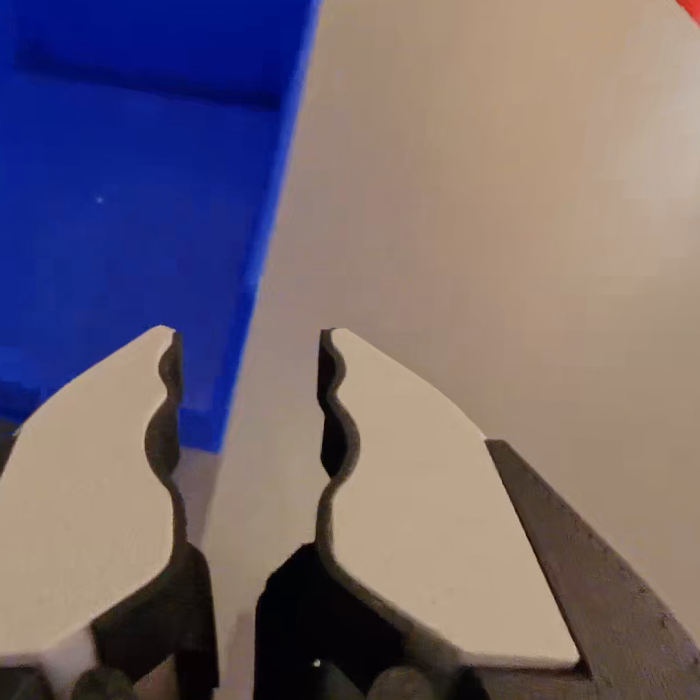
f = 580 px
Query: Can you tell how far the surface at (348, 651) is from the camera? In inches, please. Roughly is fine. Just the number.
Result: 3
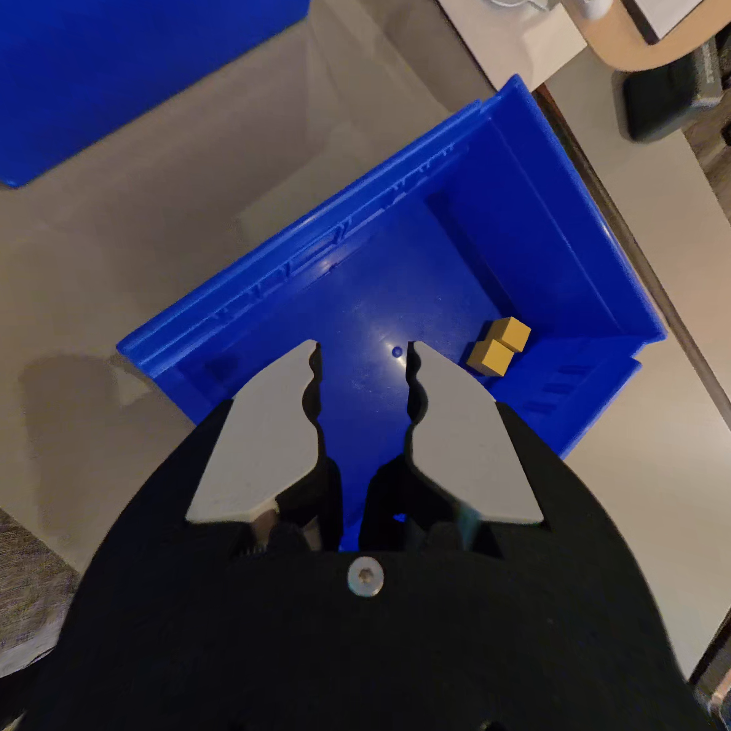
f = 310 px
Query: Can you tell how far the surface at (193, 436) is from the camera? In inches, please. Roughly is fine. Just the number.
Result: 3
